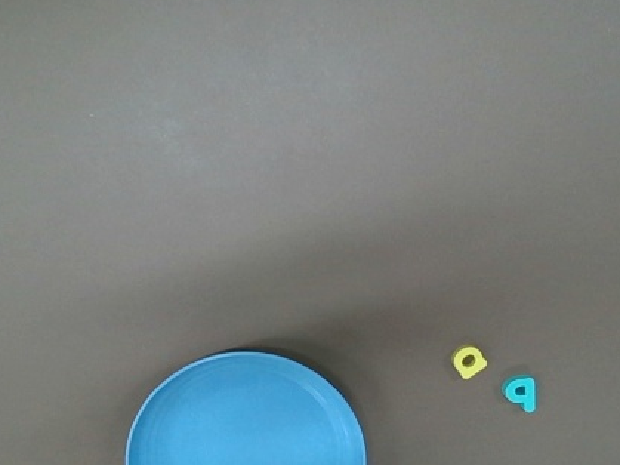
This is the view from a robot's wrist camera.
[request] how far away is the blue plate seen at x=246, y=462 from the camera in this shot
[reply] About 471 mm.
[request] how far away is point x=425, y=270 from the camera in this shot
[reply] About 473 mm.
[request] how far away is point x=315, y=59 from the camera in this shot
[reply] About 450 mm.
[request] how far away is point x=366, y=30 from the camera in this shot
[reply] About 451 mm.
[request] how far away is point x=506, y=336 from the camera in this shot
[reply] About 483 mm.
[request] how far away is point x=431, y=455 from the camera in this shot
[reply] About 489 mm.
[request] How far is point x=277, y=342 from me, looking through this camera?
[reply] About 470 mm.
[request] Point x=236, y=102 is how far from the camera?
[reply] About 448 mm.
